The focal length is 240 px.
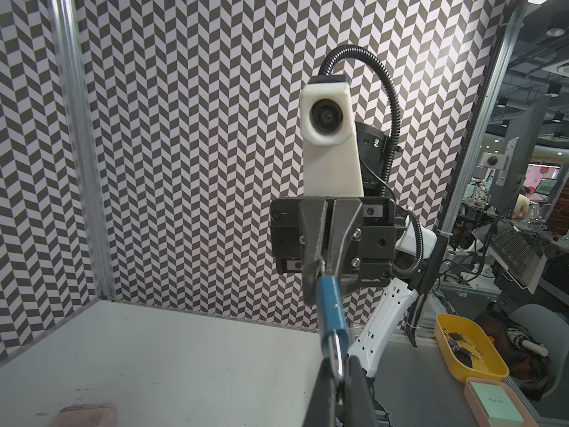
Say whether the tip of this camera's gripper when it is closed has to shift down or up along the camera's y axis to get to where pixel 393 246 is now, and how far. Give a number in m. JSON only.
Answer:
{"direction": "up", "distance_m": 0.034}

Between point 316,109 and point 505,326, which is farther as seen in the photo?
point 505,326

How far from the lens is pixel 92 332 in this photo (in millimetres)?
709

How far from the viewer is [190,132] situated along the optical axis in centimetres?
71.8

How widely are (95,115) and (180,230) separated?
331 millimetres

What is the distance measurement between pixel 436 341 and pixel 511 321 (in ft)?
1.670

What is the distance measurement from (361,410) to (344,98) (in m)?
0.150

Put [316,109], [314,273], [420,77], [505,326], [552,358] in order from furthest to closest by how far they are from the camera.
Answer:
1. [505,326]
2. [552,358]
3. [420,77]
4. [316,109]
5. [314,273]

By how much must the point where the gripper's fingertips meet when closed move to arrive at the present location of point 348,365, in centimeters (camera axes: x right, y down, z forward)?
(0.4, -0.8, -0.9)

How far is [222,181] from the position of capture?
74.0 centimetres

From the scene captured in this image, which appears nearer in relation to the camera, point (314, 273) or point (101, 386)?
point (314, 273)

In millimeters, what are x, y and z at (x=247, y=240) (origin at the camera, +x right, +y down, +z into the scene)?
(-104, 84, 775)

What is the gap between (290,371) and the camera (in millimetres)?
605

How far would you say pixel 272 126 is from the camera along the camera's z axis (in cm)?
67.4

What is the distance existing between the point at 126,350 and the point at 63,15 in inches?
28.44

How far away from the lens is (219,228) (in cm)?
78.1

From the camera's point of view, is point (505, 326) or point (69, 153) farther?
point (505, 326)

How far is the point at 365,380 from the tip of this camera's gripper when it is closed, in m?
0.019

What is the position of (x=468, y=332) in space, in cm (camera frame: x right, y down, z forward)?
(63.0, 38.1, 68.8)

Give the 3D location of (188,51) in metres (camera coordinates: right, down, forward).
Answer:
(-0.216, -0.357, 0.667)

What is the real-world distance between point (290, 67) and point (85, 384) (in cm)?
80.5

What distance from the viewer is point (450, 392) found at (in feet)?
1.755

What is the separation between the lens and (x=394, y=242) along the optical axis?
17.7 cm

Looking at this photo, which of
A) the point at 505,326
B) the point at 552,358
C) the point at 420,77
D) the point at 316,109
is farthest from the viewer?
the point at 505,326

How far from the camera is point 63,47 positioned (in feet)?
2.276

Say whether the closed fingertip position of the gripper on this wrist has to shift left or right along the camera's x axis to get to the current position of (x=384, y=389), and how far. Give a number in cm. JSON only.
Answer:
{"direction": "right", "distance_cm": 23.6}

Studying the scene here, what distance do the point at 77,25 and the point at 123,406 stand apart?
78.8cm
